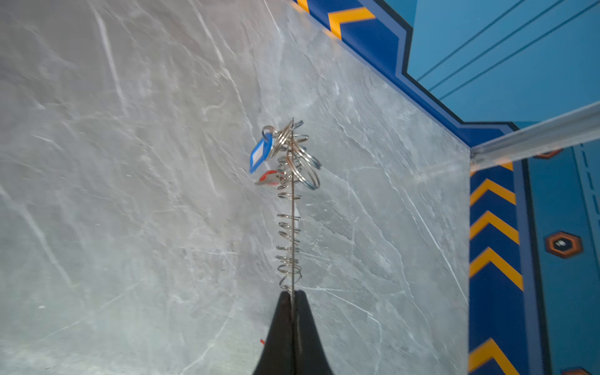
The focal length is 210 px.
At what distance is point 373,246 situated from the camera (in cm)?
33.3

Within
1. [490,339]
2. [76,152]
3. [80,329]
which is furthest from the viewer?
[490,339]

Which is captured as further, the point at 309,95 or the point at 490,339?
the point at 490,339

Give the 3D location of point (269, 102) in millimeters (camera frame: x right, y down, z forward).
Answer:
(-36, -112, 320)

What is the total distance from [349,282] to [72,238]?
0.318 m

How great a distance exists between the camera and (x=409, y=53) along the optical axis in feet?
1.414

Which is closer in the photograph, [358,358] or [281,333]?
[281,333]

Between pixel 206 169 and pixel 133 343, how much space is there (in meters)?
0.174

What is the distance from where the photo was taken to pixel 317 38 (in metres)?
0.397

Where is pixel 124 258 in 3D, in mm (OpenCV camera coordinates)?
(-167, 72, 210)

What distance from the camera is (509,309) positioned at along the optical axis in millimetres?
389

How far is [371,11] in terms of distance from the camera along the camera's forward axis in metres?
0.394

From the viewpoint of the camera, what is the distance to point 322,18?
0.431 m

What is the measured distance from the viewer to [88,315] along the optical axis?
0.190 meters

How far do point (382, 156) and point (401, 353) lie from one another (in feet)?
0.955

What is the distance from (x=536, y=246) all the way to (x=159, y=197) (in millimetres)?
638

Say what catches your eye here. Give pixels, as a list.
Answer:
- blue-tagged key [259, 154]
- keyring [285, 225]
- red-tagged key [267, 177]

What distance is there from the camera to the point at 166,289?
21.7 centimetres
